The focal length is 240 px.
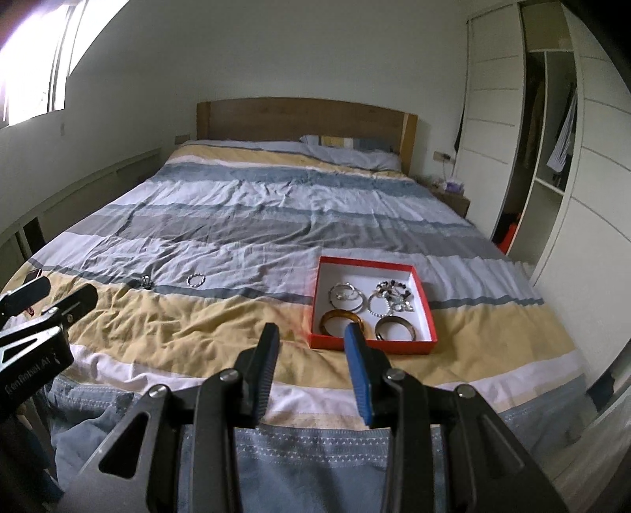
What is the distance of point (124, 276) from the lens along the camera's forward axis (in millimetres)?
424

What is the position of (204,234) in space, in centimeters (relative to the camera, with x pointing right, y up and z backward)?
(-29.1, 8.4, -61.1)

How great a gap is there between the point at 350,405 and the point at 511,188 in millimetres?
1763

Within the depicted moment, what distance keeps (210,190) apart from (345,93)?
143.6 cm

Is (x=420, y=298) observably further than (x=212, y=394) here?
Yes

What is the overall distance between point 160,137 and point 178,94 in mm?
448

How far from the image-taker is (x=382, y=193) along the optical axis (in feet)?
3.501

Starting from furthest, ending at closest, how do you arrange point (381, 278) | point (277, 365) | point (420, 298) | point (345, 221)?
point (345, 221) > point (381, 278) > point (420, 298) > point (277, 365)

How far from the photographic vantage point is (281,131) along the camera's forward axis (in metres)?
1.708

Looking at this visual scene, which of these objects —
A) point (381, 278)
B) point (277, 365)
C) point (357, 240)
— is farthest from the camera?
point (357, 240)

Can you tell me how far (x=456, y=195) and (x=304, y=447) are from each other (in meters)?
2.060

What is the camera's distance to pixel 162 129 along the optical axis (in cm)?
167.4

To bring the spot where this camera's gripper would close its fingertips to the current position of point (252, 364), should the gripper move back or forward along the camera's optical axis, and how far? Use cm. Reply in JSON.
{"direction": "back", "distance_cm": 4.2}

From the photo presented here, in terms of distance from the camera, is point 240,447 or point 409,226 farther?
point 409,226

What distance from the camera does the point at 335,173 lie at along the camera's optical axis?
135.1 cm

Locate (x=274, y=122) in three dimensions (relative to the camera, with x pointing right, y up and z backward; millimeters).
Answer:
(-300, 1137, -1670)

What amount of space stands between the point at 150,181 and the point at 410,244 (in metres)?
1.277

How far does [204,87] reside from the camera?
1504mm

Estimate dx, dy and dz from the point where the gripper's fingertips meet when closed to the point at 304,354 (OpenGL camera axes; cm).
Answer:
(-1.2, -9.3, -20.6)

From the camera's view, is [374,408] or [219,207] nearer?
[374,408]

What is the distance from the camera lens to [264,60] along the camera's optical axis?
141.8cm

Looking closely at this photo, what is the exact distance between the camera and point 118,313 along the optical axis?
0.349 m

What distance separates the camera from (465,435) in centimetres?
4.7

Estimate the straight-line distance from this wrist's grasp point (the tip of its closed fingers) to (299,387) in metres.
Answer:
0.207

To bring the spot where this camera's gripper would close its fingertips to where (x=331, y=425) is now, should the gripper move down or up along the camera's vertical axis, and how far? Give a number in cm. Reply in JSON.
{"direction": "down", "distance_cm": 15.2}

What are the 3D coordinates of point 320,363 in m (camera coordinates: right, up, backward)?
(0.011, -0.140, -0.326)

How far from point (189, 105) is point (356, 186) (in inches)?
67.11
